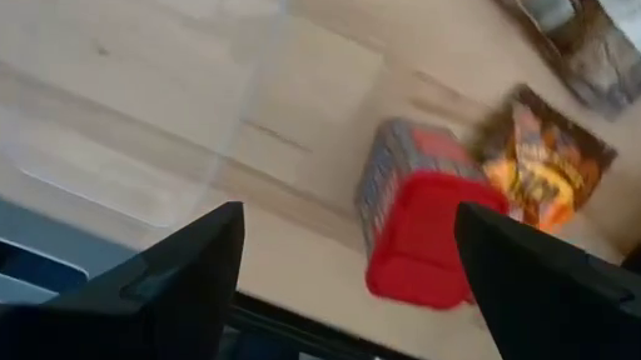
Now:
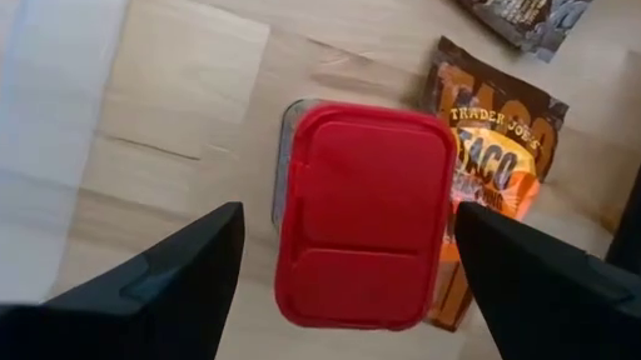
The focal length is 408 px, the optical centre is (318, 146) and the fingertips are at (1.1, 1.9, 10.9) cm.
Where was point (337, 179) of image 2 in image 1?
[421, 217]
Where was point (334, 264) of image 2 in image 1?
[407, 269]
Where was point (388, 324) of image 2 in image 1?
[433, 306]
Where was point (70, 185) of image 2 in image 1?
[217, 152]
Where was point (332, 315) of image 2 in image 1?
[399, 297]
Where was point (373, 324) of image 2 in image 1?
[424, 305]
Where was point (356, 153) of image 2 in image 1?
[438, 202]
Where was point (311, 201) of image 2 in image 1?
[400, 232]
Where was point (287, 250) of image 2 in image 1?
[378, 258]
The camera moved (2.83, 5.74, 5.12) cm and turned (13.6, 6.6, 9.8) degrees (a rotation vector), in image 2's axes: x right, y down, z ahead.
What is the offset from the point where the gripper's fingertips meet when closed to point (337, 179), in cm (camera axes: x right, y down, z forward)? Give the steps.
In image 1: (421, 217)
Lens distortion: small
Corrected for the turn = (421, 217) rotated by (-13.6, -6.6, -9.8) degrees = (397, 304)
Shift in y = 304 - 179 = 125 px
Pixels from centre = 304 - 146 = 158 px
Depth = (focal length × move down - pixels from centre × move ahead) / shift = (408 × 5.74 - 158 × 5.12) / 125 = (2341.92 - 808.96) / 125 = 1532.96 / 125 = 12.3 cm
Right of the camera = (x - centre x) × depth / focal length = (337 - 318) × 12.3 / 408 = 0.6 cm
Down from the camera = (y - centre y) × depth / focal length = (179 - 146) × 12.3 / 408 = 1.0 cm
From the fingertips = (right, down, depth) - fingertips = (0.6, 1.0, 12.3) - (1.1, 1.9, 10.9) = (-0.5, -0.9, 1.4) cm
Between the fingers? no
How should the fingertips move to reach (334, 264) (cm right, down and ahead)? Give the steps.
In image 1: (407, 269)
Lens distortion: small
Corrected for the turn = (407, 269) rotated by (-13.6, -6.6, -9.8) degrees = (395, 365)
Shift in y = 365 - 264 = 101 px
Pixels from centre = 365 - 146 = 219 px
Depth = (focal length × move down - pixels from centre × move ahead) / shift = (408 × 5.74 - 219 × 5.12) / 101 = (2341.92 - 1121.28) / 101 = 1220.64 / 101 = 12.1 cm
Right of the camera = (x - centre x) × depth / focal length = (334 - 318) × 12.1 / 408 = 0.5 cm
Down from the camera = (y - centre y) × depth / focal length = (264 - 146) × 12.1 / 408 = 3.5 cm
From the fingertips = (right, down, depth) - fingertips = (0.5, 3.5, 12.1) - (1.1, 1.9, 10.9) = (-0.6, 1.6, 1.2) cm
Between the fingers? no
